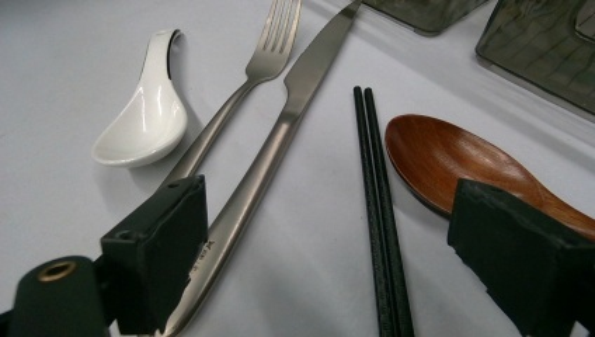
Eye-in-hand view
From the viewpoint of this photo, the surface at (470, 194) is 78 mm away.
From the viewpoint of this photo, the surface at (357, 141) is 150 mm away.
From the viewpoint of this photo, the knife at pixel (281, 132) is 150 mm away.
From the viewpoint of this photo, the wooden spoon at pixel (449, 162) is 129 mm away.
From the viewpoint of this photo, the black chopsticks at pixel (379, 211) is 126 mm away.
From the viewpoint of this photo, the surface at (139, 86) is 168 mm away.
